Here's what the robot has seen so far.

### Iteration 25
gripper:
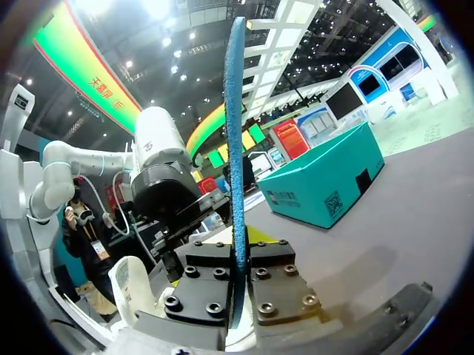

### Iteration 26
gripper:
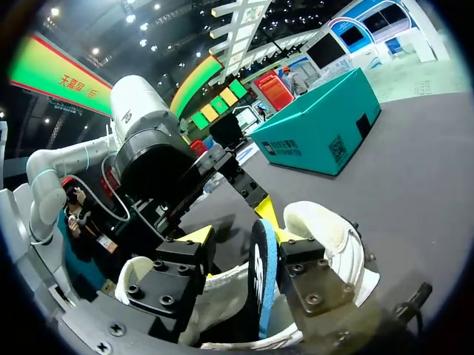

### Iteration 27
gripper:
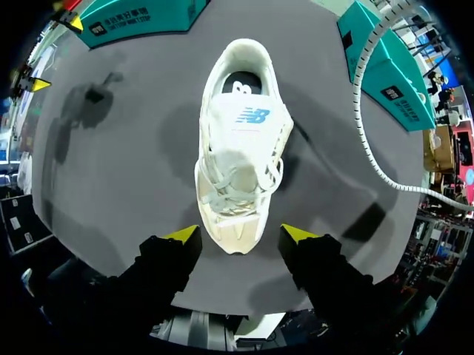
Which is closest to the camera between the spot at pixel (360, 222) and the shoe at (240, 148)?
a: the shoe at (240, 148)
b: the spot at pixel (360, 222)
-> a
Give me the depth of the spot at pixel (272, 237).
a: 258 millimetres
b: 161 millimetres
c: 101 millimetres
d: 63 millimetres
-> a
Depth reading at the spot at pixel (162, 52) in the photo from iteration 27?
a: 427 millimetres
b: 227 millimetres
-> b
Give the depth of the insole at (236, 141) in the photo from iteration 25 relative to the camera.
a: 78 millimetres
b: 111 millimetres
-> a
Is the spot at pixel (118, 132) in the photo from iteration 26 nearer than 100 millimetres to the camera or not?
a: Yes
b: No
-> b
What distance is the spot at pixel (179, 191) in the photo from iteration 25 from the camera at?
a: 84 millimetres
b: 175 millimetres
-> b
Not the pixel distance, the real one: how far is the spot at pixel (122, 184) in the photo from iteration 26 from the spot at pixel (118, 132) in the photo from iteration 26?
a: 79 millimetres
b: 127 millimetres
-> b
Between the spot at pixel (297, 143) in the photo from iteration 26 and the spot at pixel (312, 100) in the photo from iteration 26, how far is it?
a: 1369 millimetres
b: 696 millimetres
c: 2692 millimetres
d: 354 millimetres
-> d
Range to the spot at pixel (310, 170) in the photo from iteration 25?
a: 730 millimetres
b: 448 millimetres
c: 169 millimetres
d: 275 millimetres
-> d
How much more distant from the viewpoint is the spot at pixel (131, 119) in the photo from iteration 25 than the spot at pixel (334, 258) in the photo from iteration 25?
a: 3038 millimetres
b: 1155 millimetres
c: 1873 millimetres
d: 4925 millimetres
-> d
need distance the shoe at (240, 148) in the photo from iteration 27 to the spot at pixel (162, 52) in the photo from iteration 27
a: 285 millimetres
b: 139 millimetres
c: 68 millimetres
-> a
